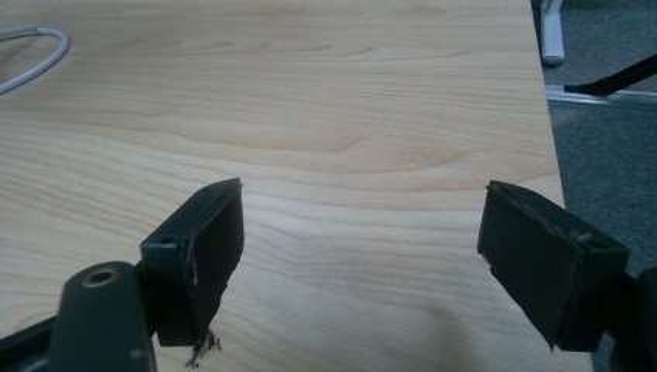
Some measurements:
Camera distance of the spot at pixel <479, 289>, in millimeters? 120 mm
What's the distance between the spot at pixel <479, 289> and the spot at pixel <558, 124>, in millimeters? 1126 mm
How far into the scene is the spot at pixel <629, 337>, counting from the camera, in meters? 0.060 m
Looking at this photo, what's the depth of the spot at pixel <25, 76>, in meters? 0.269 m
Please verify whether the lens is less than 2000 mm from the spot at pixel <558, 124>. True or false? true
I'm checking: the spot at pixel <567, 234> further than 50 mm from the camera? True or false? true
